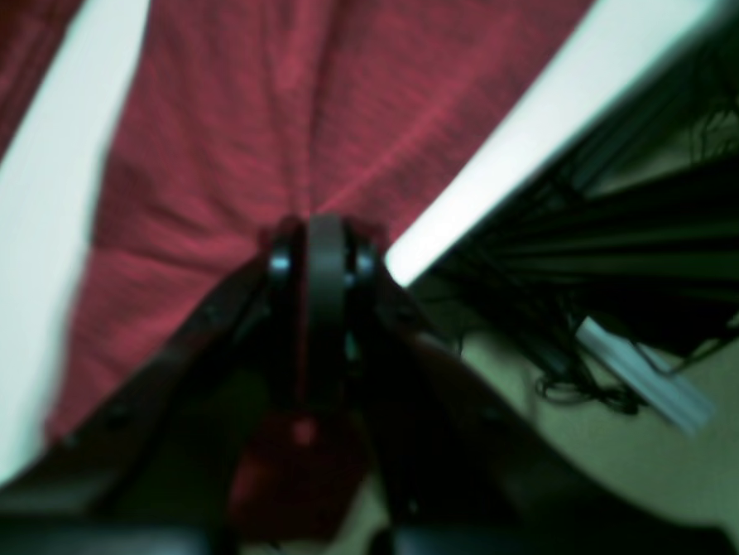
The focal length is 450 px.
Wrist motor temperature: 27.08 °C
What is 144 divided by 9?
16
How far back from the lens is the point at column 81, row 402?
Maybe 0.137 metres.
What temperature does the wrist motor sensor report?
The wrist motor sensor reports 27.08 °C.
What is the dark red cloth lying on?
A white surface
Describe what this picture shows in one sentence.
A close-up, blurry view shows dark gripper parts over dark red cloth on a white surface, with black objects and cables off to the right.
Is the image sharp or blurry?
Blurry
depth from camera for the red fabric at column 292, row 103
Roughly 0.124 metres.
